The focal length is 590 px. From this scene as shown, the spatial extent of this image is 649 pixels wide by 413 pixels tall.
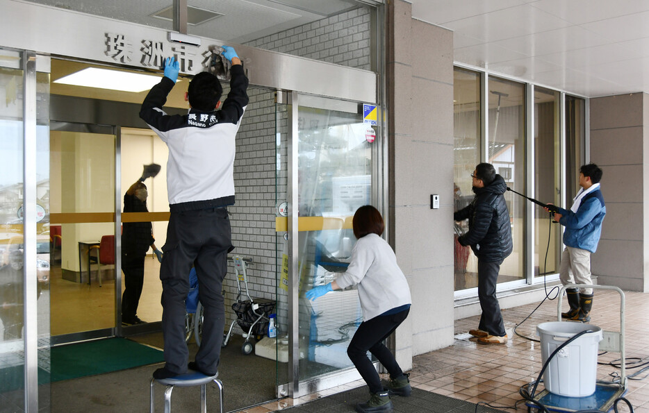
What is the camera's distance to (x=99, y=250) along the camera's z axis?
6566 mm

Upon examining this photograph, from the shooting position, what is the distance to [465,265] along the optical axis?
7398mm

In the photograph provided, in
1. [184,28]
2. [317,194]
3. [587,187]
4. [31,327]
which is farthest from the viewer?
[587,187]

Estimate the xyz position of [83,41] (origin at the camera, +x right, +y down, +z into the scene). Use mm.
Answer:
(-1295, -886, 3172)

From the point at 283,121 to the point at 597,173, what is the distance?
4.16 m

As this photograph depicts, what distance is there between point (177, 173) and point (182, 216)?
23 centimetres

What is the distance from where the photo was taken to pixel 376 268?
3.97 m

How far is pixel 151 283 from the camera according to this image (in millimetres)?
6754

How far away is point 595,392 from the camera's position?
403cm

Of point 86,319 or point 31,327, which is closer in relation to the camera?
point 31,327

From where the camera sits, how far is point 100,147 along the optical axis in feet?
21.4

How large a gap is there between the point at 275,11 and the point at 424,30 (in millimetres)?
1768

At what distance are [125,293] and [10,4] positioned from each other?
4269 mm

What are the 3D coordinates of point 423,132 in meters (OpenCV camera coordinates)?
(0.93, -0.69, 5.54)

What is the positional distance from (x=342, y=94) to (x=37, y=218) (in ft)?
8.28

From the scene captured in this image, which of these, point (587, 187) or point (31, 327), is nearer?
point (31, 327)

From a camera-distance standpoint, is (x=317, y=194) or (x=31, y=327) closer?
(x=31, y=327)

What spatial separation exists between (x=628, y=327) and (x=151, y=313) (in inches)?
217

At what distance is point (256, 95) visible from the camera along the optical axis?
6.11 m

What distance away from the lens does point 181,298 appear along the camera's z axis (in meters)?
2.91

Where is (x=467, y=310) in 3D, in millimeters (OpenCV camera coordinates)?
(1751, 1272, 7199)

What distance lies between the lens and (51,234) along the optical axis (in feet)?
20.8

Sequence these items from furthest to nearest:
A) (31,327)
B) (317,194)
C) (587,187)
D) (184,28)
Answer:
(587,187), (317,194), (184,28), (31,327)
